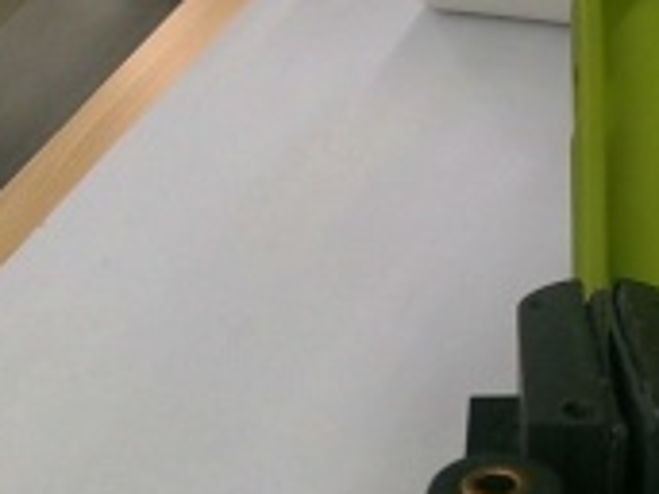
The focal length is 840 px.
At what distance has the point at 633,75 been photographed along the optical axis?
0.391ft

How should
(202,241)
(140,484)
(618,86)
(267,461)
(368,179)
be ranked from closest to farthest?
(618,86) < (267,461) < (140,484) < (368,179) < (202,241)

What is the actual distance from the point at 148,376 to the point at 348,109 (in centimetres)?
14.0

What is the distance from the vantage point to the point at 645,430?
0.234 feet

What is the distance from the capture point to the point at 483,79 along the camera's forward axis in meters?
0.347

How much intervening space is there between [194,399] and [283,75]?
6.84 inches

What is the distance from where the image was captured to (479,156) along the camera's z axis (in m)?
0.321

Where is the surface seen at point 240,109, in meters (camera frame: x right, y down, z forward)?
(-0.039, -0.064, 0.421)

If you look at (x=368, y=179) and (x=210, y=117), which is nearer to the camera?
(x=368, y=179)

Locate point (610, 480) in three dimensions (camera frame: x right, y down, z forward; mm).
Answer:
(26, 22, 73)

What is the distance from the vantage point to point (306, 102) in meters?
0.400

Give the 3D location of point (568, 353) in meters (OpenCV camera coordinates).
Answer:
(0.025, 0.011, 0.085)

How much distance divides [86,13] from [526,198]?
2.029 meters

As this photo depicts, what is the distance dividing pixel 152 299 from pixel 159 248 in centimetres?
2.8

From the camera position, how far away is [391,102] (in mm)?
368

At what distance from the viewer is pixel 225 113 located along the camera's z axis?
425 mm

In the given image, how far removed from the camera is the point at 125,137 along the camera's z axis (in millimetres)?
456

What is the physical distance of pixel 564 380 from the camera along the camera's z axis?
8.0 centimetres

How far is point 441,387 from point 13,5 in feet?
4.539

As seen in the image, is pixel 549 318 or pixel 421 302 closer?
pixel 549 318

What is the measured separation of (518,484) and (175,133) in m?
0.385

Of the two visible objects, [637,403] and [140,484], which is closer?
[637,403]

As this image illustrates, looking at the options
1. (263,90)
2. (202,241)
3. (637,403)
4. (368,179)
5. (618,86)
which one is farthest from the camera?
(263,90)
